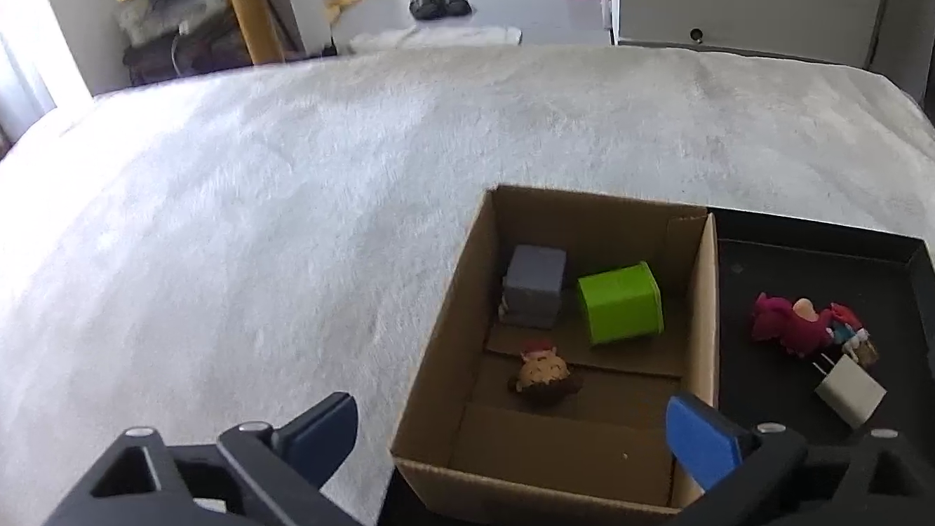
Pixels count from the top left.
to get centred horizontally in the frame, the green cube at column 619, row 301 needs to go left.
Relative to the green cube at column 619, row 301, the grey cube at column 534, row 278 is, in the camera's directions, 5 centimetres left, 1 centimetre up and 2 centimetres forward.
